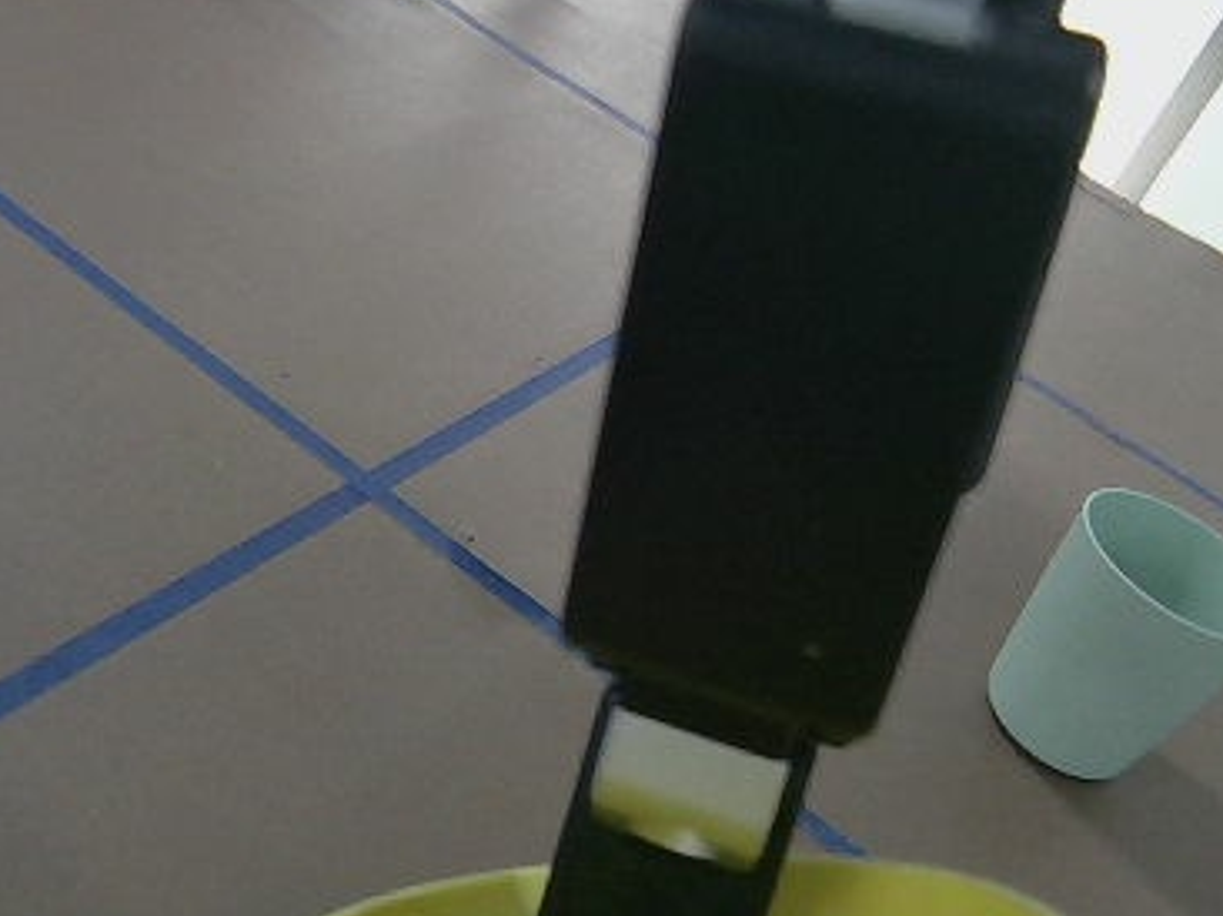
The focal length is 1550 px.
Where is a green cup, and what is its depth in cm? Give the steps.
Position in the image: (1147, 616)
Opposite edges: (1014, 737), (1218, 534)
Size in the image = √((1218 − 1014)² + (737 − 534)²) = 288 px
Real size ≈ 10.2 cm
Distance from the camera = focal length × real size ÷ size in the image = 1550 × 10.2 ÷ 288 = 54.9 cm
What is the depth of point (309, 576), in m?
0.485
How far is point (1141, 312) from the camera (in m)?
0.972
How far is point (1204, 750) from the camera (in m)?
0.607
